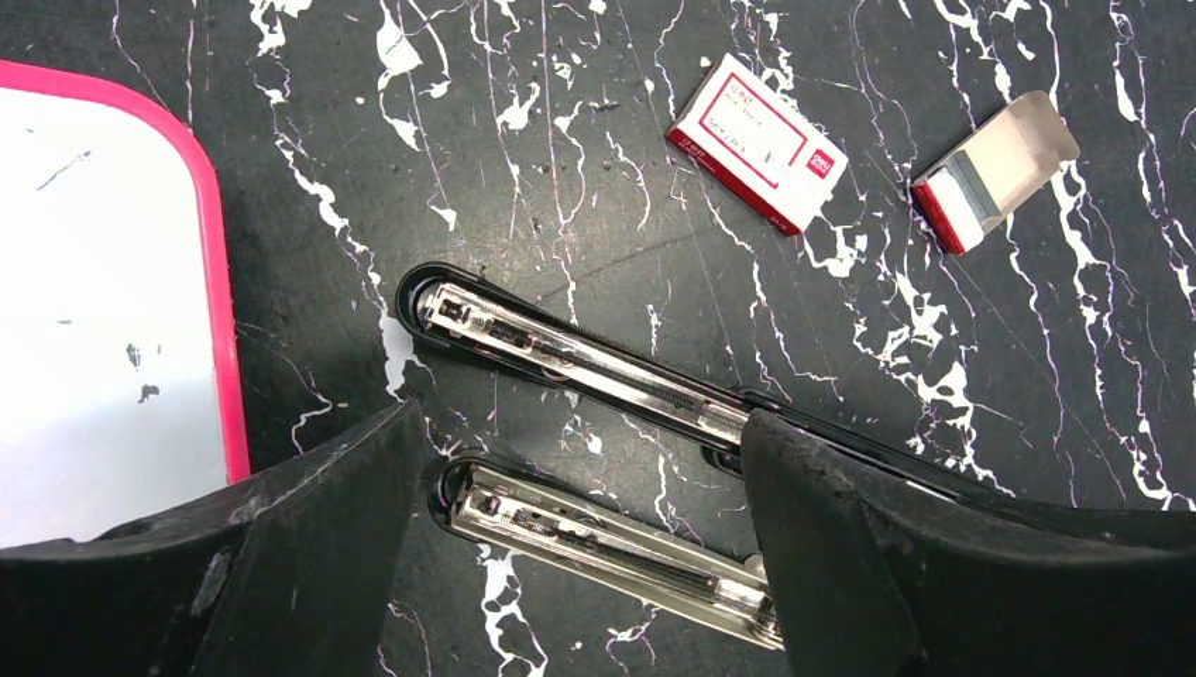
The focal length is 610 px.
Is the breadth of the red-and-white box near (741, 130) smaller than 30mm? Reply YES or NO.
NO
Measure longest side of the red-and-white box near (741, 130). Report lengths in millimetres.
70
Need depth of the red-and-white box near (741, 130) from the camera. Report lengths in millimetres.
242
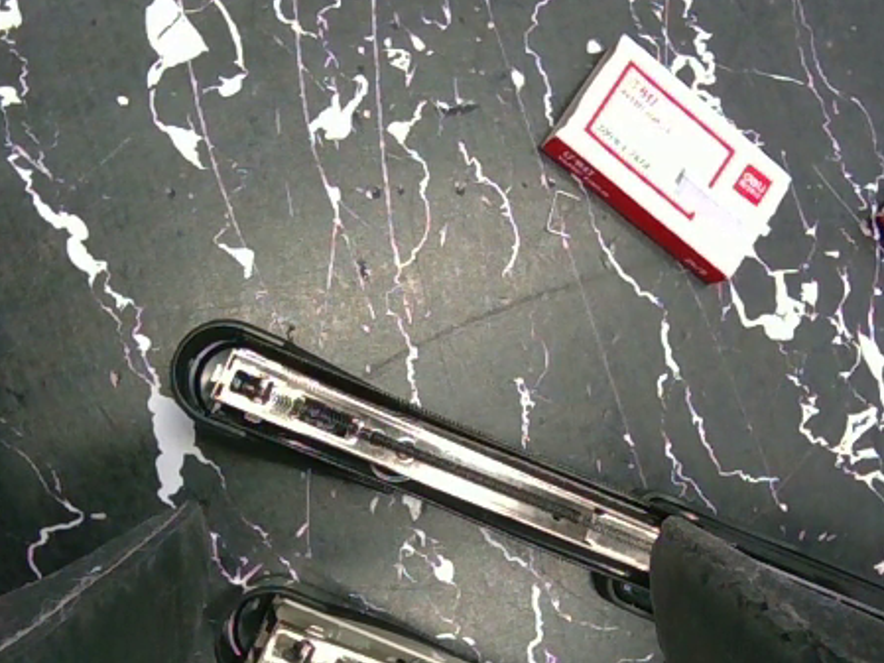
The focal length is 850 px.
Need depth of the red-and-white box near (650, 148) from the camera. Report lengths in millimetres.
248
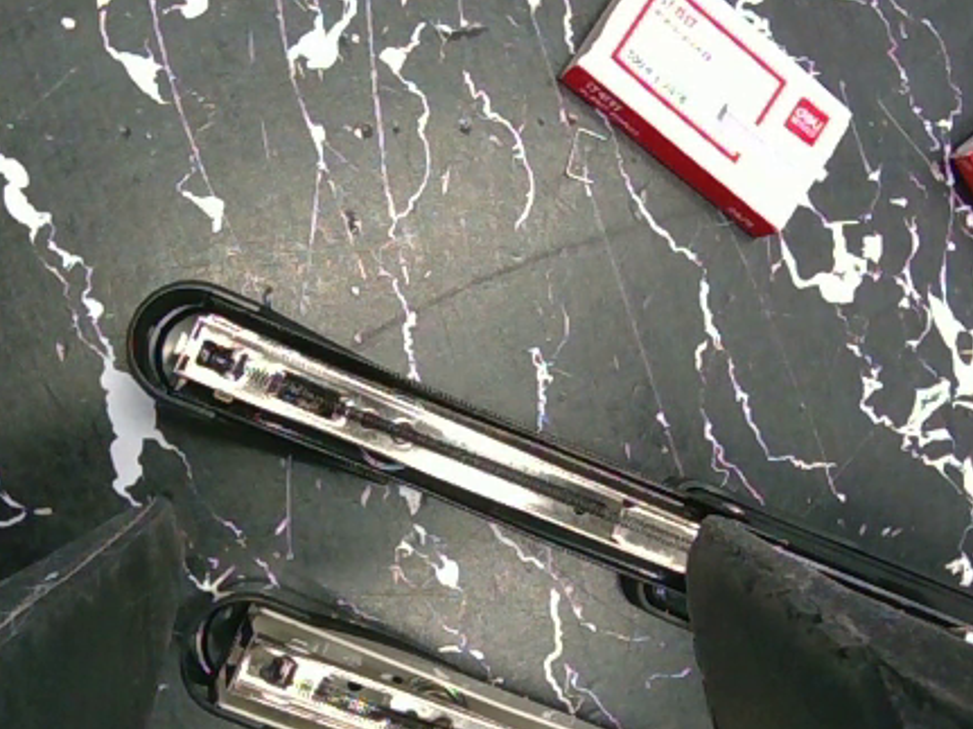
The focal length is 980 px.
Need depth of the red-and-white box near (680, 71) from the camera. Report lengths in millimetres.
243
